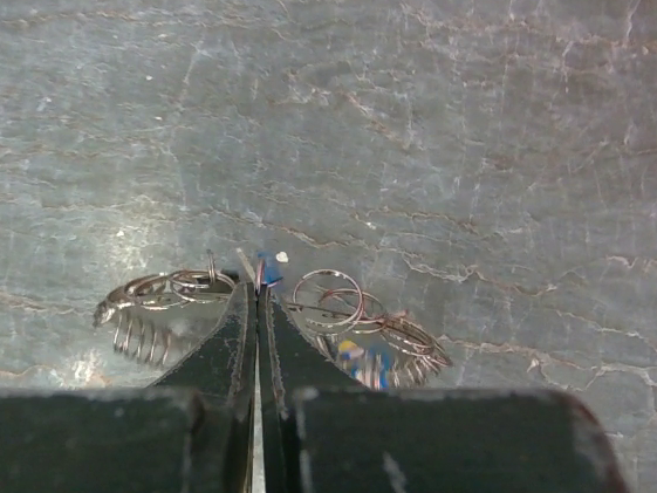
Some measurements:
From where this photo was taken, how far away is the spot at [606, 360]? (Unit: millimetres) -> 312 millimetres.
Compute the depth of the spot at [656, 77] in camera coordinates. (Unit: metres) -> 0.321 metres.
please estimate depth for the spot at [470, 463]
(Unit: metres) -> 0.033 metres.
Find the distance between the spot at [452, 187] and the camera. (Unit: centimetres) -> 30.8 centimetres.
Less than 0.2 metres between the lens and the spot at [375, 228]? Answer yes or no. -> No.
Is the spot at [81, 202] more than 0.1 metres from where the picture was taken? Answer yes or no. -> Yes.
